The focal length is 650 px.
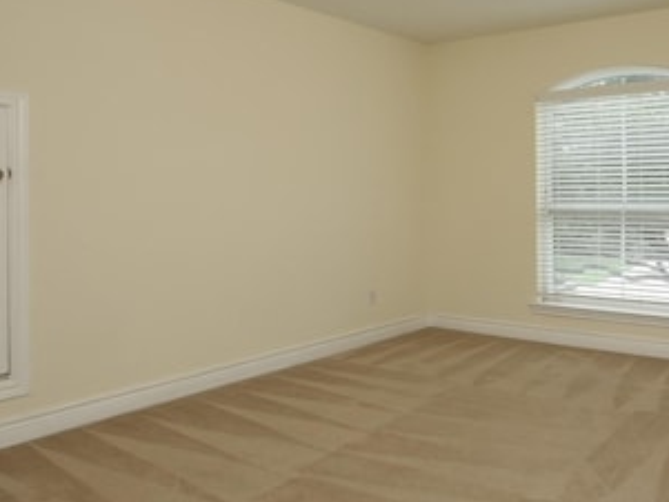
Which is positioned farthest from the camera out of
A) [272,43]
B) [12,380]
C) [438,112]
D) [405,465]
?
[438,112]

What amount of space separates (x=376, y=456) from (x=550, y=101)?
130 inches

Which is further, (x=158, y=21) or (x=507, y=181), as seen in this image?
(x=507, y=181)

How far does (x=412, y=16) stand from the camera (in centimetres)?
492

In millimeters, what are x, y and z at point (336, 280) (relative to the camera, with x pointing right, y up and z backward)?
(50, -221, -5275)

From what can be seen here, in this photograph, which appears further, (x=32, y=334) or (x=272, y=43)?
(x=272, y=43)

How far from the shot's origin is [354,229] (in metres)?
5.40

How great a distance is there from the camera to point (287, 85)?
189 inches

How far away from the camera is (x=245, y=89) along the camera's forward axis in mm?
4532

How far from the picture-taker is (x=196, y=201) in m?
4.35

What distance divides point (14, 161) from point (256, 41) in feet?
5.68

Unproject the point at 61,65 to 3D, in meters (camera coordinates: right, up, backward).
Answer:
(-1.41, 1.00, -3.71)

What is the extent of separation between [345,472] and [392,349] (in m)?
2.23

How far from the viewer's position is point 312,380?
4543 mm

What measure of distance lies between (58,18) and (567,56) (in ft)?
11.7

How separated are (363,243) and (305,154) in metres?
0.95

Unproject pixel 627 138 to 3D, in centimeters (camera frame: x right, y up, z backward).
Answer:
(229, 87, -473)

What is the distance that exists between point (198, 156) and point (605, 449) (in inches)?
115

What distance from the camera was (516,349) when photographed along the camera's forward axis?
5097 millimetres

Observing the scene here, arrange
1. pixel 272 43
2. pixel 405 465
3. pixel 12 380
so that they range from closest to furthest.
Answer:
pixel 405 465 < pixel 12 380 < pixel 272 43

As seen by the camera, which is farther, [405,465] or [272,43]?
[272,43]

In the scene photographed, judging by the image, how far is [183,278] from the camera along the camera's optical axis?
4.32 metres

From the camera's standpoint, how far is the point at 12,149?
11.8ft
